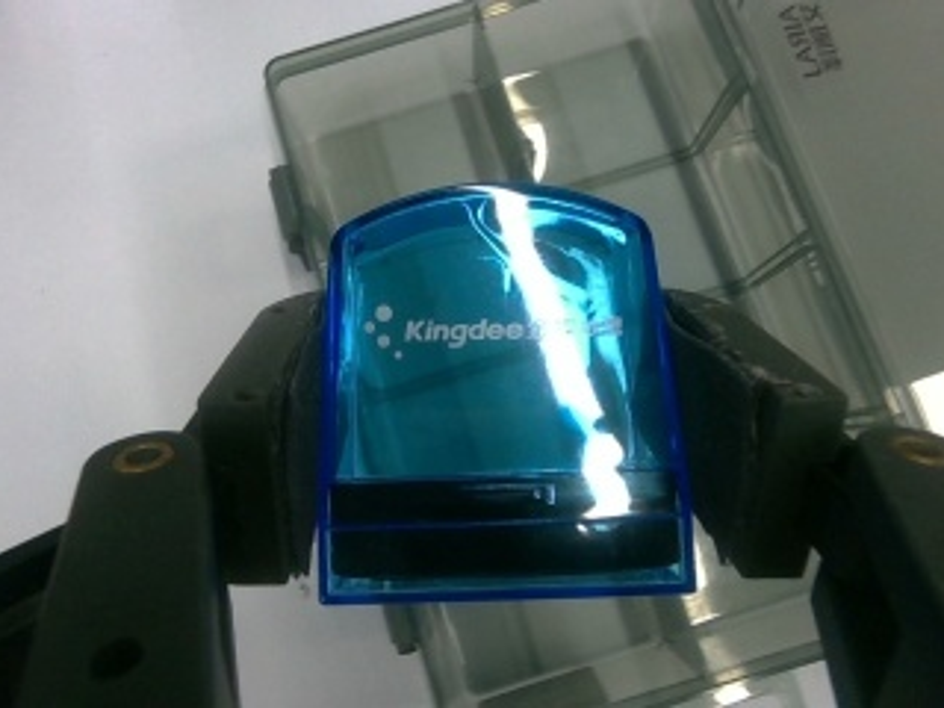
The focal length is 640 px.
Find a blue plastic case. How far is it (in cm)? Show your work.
Position in the image: (502, 482)
Edge pixels: (505, 187), (505, 597)
Size in pixels = 597 - 187 = 410 px
Real size ≈ 5.7 cm
Distance from the camera = focal length · real size / size in pixels = 640 · 5.7 / 410 = 8.9 cm
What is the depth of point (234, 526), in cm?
7.6
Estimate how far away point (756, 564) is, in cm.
8.0
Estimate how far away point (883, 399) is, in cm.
16.9
